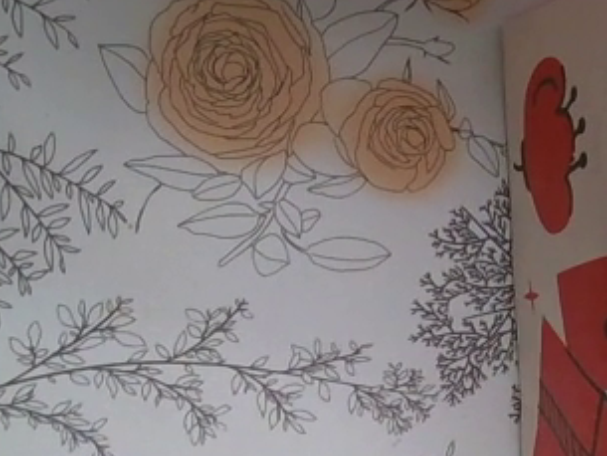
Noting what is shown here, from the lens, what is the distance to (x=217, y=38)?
0.176 metres

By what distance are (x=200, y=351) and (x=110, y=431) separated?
0.027 m

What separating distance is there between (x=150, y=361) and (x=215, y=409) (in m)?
0.019

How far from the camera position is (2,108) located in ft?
0.547

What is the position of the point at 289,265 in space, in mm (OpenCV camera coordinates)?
(-3, 9, 184)

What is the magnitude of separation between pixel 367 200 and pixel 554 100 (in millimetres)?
49

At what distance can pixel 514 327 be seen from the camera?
0.654ft

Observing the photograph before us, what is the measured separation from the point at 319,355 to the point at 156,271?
4.4cm

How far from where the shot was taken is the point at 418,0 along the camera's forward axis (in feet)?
0.610

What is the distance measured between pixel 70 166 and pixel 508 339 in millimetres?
115

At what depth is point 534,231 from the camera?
180mm

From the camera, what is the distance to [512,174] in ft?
0.630

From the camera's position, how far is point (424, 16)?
0.187m

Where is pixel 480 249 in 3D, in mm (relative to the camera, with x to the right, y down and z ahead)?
(45, 6, 195)

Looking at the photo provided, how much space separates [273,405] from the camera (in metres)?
0.186

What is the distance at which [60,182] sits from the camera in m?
0.171

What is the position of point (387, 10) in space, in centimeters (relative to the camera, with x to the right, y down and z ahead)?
(2.0, -5.0, 18.4)

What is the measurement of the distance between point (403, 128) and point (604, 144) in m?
0.054
